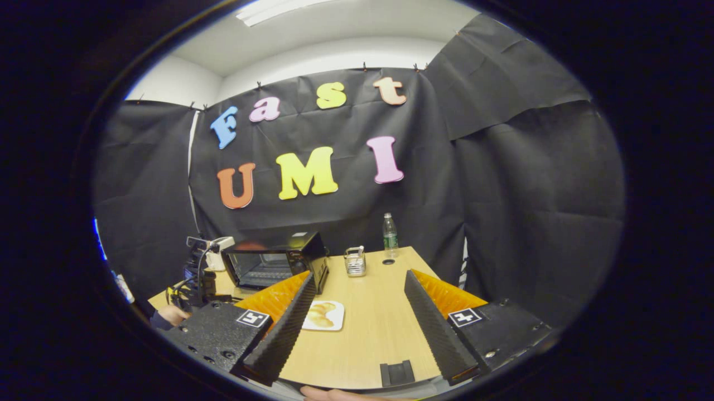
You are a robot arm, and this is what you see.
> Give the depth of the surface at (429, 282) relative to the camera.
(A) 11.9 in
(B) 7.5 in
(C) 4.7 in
(C)
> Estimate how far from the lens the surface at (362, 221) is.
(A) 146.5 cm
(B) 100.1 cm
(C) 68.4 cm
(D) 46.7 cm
(B)
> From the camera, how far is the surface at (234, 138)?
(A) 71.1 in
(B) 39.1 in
(B)
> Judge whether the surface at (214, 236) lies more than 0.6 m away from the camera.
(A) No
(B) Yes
(B)
